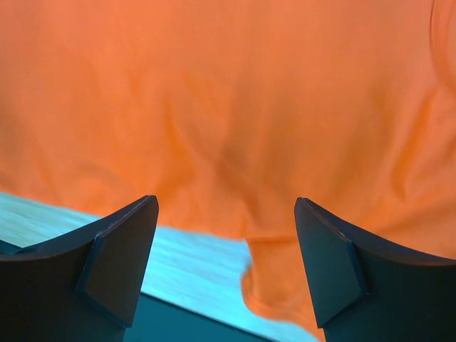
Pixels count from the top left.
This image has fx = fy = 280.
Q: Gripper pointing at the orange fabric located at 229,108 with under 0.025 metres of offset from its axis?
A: no
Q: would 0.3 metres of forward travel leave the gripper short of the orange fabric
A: no
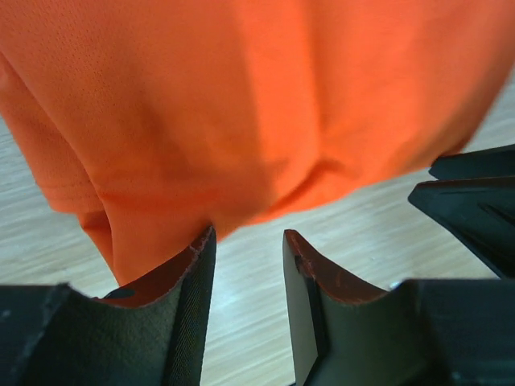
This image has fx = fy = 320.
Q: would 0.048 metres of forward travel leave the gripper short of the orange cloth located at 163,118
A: no
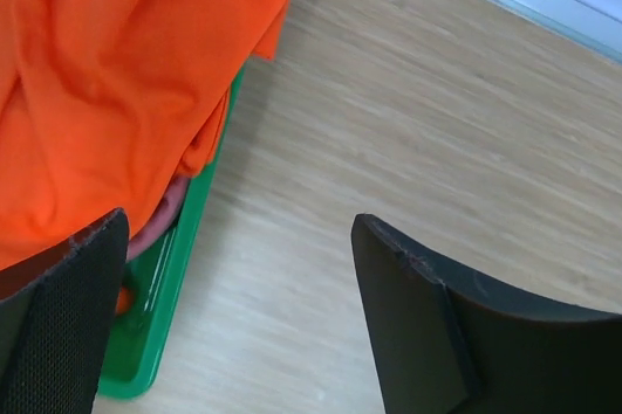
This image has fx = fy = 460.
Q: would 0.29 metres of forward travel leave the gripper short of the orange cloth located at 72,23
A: no
